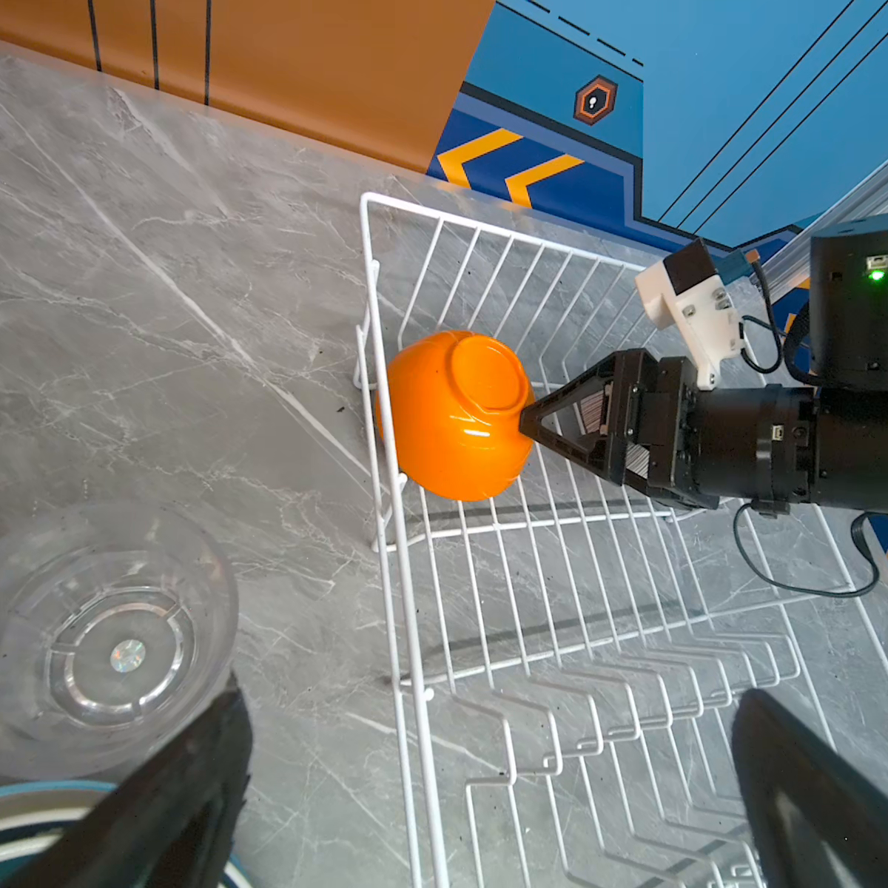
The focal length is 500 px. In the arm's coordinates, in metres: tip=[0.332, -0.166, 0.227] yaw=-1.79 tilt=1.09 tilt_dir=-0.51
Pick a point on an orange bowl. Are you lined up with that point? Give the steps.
Orange bowl: at (462, 393)
Spot straight below the gripper: (291, 749)
Offset right in the image ≈ 0.048 m
Offset up in the image ≈ 0.167 m
Image right, in the arm's axes = (cos(yaw), sin(yaw)) = (cos(-1.79), sin(-1.79)) = (-0.217, -0.976)
Image up, in the arm's axes = (-sin(yaw), cos(yaw)) = (0.976, -0.217)
Move = offset right · image right + offset up · image up = 0.048 · (-0.217, -0.976) + 0.167 · (0.976, -0.217) = (0.153, -0.083) m
New position = tip + move = (0.332, -0.166) + (0.153, -0.083) = (0.485, -0.249) m
Distance to move = √(0.153² + (-0.083)²) = 0.174 m
Lined up (within 0.02 m)? 0.174 ≥ 0.02, so no
